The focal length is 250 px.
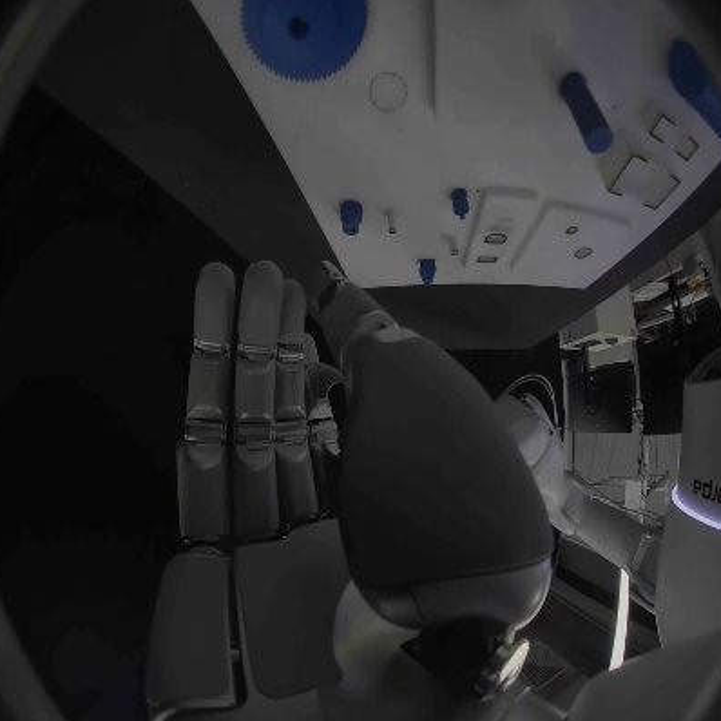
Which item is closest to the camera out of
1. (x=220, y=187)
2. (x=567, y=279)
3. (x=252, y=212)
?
(x=220, y=187)

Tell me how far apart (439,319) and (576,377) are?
1.89m

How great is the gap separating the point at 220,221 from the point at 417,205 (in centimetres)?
20.8

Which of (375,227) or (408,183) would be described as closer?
(408,183)

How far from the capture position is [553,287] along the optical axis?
1.015 ft

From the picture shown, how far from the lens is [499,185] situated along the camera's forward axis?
0.17 meters

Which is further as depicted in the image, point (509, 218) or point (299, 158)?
point (509, 218)

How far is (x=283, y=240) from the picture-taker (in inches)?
10.42

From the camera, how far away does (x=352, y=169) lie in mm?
175

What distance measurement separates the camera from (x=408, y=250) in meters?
0.28

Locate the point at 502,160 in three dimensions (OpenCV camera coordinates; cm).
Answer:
(11.1, -12.7, 14.8)

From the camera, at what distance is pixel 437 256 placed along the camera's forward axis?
0.28m

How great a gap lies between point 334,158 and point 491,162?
124 millimetres

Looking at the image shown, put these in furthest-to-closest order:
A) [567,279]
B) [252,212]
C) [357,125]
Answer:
[567,279] > [252,212] > [357,125]

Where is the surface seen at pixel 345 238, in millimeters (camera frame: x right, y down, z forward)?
(-17, -110, 261)

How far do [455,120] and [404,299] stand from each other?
29.9 cm

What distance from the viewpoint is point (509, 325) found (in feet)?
1.62

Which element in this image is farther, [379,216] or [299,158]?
[379,216]

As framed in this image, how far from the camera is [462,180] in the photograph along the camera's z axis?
0.573 feet

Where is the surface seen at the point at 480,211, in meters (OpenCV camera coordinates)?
(0.111, -0.112, 0.195)

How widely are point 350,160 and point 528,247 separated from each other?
20.5 cm

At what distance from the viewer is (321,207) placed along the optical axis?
0.707 feet

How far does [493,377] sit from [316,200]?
4.944 feet
